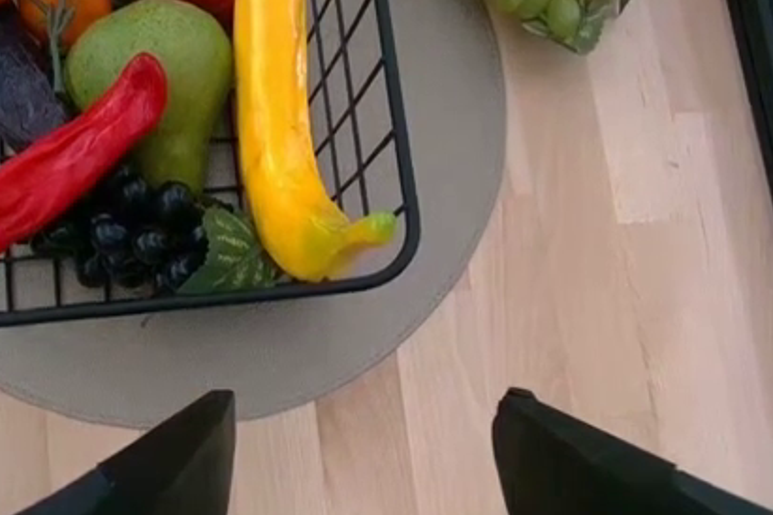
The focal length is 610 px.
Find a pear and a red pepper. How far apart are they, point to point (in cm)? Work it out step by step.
Pear: at (162, 61), depth ≈ 27.6 cm
Red pepper: at (44, 158), depth ≈ 25.8 cm
Gap in the image plane ≈ 6.8 cm
Depth gap = 27.6 - 25.8 = 1.8 cm
Straight-line distance = √(gap in the image plane² + depth gap²) = √(6.8² + 1.8²) = 7.0 cm
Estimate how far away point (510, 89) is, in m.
0.372
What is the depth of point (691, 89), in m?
0.386
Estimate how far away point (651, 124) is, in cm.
37.9
